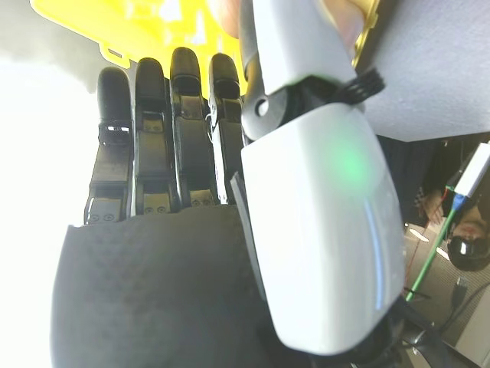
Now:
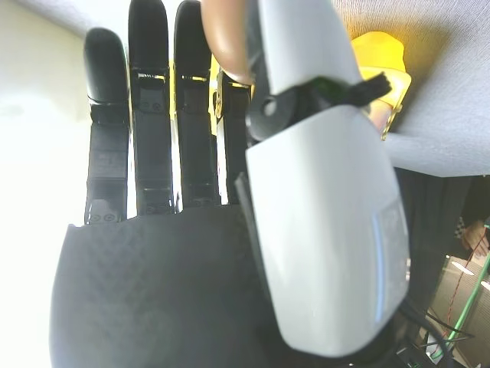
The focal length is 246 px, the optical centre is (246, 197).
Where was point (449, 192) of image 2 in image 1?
[412, 160]
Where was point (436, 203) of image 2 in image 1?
[399, 171]
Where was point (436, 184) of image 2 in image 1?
[401, 152]
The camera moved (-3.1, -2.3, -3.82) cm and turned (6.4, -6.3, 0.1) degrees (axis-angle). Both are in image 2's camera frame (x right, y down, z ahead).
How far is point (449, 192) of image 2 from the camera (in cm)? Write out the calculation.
Match in image 1: (412, 160)
Lens distortion: too large to triangulate
Estimated depth ≈ 89.1 cm
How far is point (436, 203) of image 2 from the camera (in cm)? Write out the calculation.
Match in image 1: (399, 171)
Lens distortion: too large to triangulate
Estimated depth ≈ 90.1 cm
